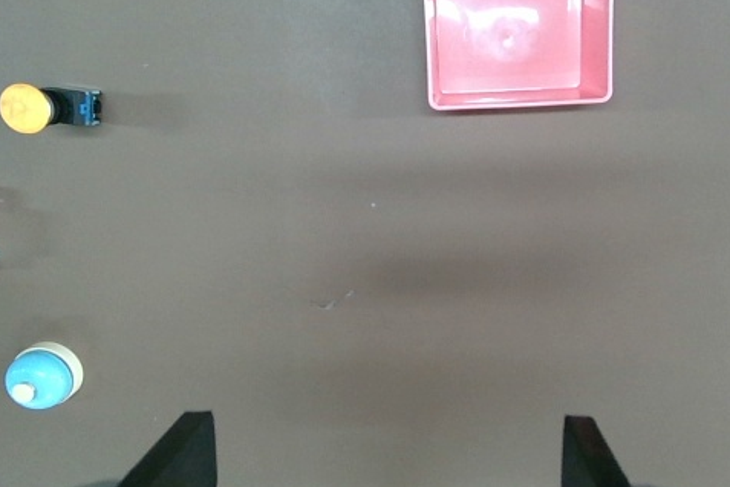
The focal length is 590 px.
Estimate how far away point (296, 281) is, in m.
0.570
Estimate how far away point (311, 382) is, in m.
0.594
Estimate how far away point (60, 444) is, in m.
0.612
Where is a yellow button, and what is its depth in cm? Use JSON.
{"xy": [23, 104], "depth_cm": 45.5}
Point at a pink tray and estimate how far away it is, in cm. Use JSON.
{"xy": [519, 29], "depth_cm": 51.7}
